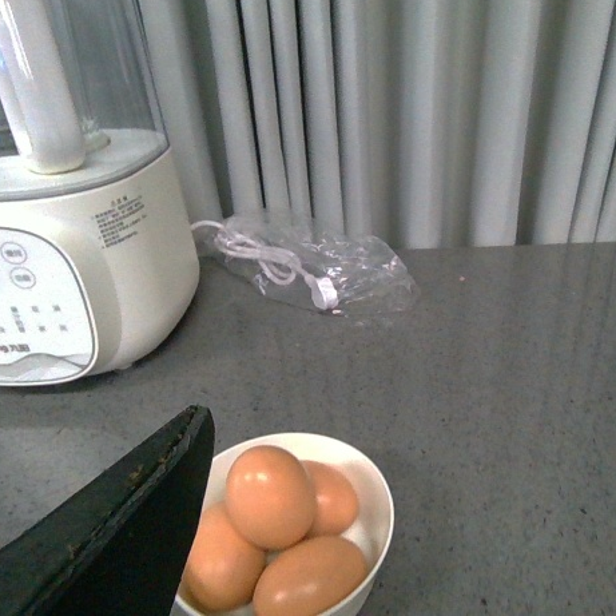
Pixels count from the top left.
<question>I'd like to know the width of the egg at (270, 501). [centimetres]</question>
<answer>Probably around 4.1 cm.</answer>
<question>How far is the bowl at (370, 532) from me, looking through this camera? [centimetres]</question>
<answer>That's 28.8 cm.</answer>
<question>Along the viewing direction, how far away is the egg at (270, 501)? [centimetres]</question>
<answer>The egg at (270, 501) sits about 24.9 cm away.</answer>
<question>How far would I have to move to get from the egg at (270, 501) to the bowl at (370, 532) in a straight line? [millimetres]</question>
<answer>I get 69 mm.</answer>
